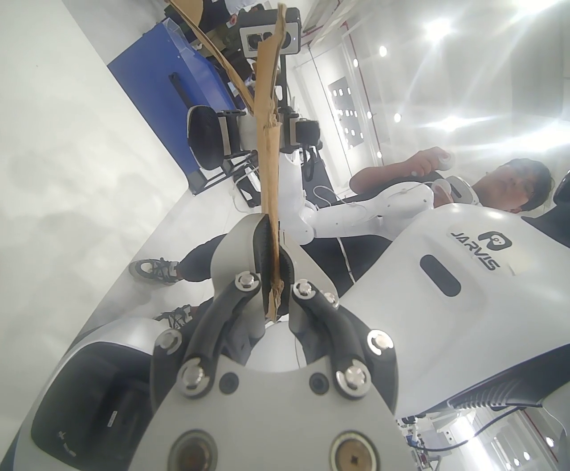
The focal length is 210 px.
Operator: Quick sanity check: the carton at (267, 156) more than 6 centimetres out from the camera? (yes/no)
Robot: Yes.
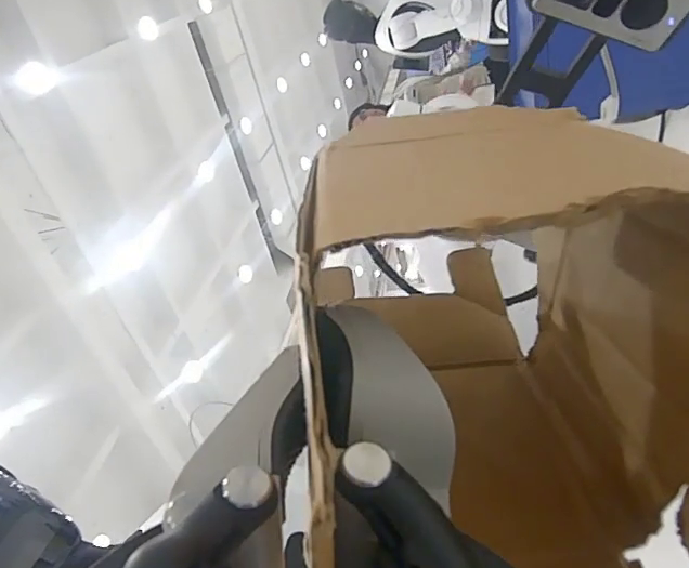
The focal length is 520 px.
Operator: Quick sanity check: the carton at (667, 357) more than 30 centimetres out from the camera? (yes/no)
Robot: No.
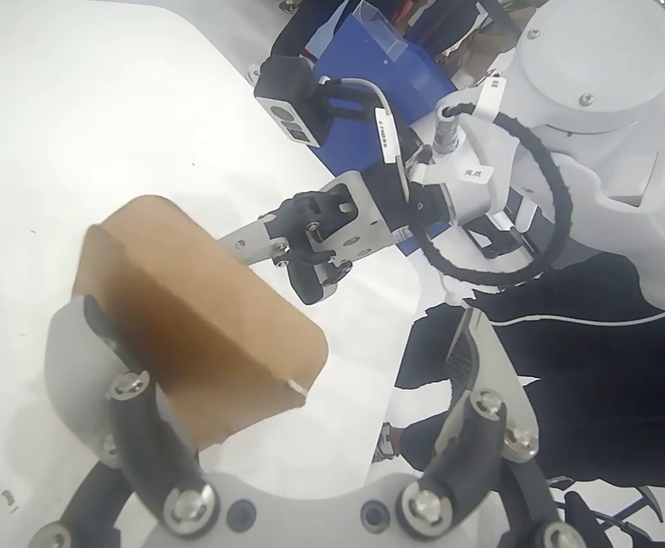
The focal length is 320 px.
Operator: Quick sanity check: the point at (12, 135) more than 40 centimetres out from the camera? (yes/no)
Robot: No.
